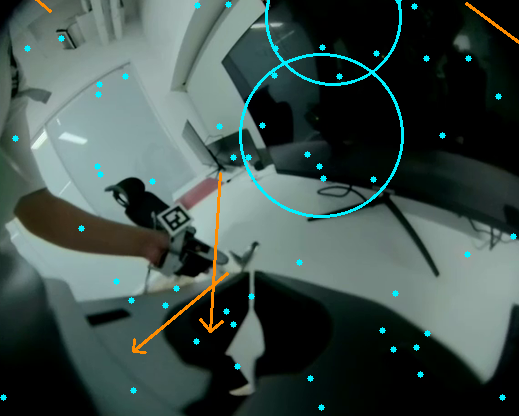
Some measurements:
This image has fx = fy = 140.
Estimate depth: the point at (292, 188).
roughly 52.4 cm
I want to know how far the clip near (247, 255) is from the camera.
roughly 36.3 cm
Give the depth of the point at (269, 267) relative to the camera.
roughly 31.4 cm
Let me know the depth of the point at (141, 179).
roughly 120.8 cm
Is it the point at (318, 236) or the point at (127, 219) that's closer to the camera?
the point at (318, 236)
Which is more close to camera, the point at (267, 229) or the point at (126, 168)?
the point at (267, 229)
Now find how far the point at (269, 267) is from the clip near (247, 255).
roughly 7.7 cm
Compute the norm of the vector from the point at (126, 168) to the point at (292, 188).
roughly 169.2 cm
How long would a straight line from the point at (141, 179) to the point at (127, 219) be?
roughly 49.9 cm
